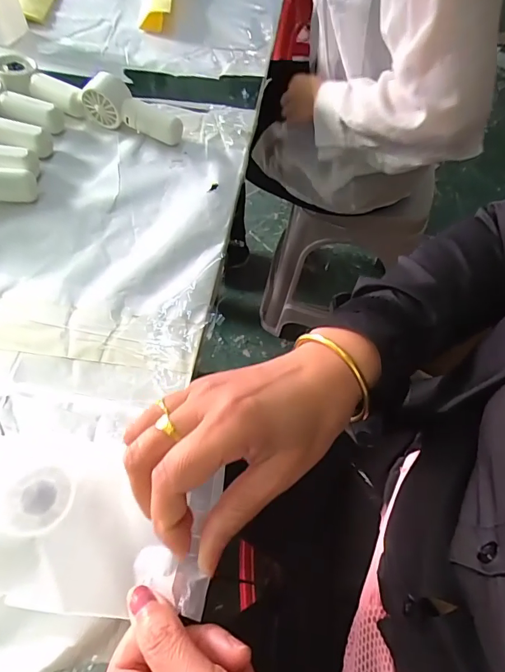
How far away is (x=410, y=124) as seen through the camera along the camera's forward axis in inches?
18.32

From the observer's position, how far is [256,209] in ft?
4.798

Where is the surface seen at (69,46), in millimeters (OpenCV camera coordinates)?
(-249, -393, 578)

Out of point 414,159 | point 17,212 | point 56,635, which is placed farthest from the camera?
point 414,159

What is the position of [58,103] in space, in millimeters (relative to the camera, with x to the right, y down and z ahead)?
(-221, -265, 486)

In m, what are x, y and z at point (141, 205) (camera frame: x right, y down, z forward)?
(-0.114, -0.134, 0.436)

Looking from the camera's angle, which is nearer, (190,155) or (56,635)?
(56,635)

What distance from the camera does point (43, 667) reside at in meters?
0.228

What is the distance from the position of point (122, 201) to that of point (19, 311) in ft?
0.499

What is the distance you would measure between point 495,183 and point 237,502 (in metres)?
1.745

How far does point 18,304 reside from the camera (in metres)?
0.362

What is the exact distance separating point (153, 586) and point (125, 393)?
142 millimetres

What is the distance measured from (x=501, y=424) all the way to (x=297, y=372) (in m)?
0.107

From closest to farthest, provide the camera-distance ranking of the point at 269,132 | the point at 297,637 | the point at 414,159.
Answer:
the point at 297,637, the point at 414,159, the point at 269,132

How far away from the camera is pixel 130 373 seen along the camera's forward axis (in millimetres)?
340

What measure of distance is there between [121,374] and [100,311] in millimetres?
63

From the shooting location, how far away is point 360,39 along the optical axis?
23.55 inches

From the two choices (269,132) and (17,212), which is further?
(269,132)

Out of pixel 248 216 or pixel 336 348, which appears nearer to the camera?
pixel 336 348

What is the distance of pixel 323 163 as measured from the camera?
672mm

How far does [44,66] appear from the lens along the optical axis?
559 millimetres

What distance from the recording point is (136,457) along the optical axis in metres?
0.218

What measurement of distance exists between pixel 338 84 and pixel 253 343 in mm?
721
